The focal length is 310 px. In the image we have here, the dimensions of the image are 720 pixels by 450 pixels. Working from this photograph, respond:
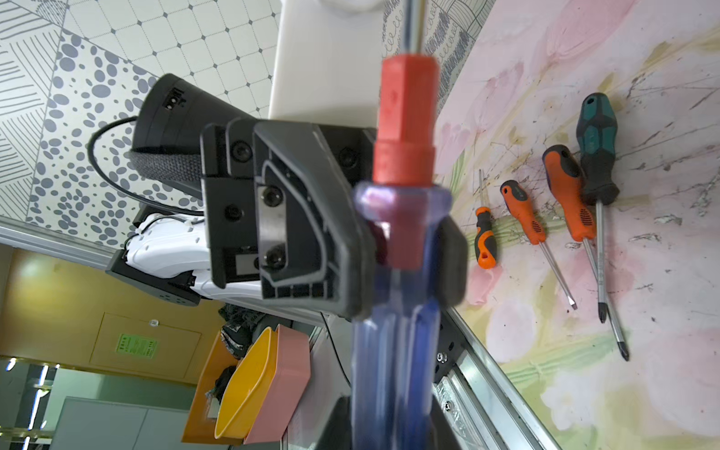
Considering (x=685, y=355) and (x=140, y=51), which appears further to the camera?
(x=140, y=51)

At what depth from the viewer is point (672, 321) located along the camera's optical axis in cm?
20.3

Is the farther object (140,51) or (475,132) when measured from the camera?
(140,51)

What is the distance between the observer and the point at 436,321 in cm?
6.7

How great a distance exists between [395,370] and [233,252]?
9.9 cm

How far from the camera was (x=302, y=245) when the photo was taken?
0.378 ft

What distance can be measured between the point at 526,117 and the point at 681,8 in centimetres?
16.1

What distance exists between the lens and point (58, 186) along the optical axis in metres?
0.582

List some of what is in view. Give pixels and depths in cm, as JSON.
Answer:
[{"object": "collar", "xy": [405, 125], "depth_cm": 6.2}]

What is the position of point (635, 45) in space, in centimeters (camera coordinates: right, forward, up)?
(28.3, 29.7, 17.1)

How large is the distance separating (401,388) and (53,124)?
0.726m

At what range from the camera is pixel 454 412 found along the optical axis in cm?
33.8

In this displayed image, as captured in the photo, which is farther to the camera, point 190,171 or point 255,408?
point 255,408

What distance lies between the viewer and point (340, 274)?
0.062 meters

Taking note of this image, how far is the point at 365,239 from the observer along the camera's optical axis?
0.198ft

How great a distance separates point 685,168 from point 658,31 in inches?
5.78

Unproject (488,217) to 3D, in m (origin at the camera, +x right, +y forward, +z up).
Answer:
(0.169, 0.388, 0.009)

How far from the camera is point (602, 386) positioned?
0.227m
